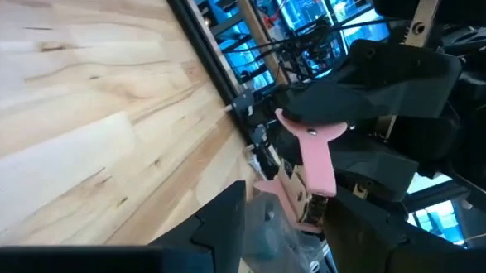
Query: What's the depth of the pink staple remover in this frame?
A. 10 centimetres
B. 20 centimetres
Result: A. 10 centimetres
